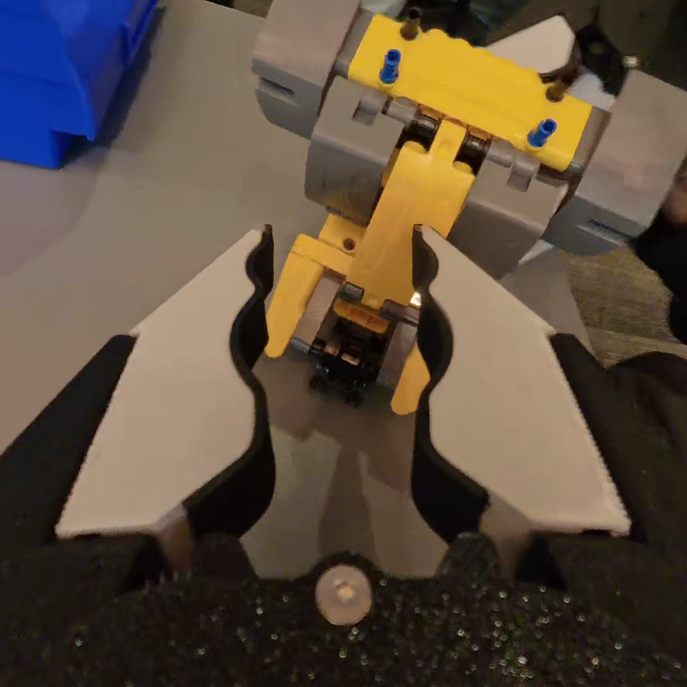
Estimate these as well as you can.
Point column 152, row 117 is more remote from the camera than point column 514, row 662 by 20.3 centimeters.
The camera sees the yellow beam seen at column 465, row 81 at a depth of 13.9 centimeters.
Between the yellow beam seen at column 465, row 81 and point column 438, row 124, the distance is 1.5 centimeters.
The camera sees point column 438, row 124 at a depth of 14.1 centimeters.
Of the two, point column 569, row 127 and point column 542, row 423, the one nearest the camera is point column 542, row 423.
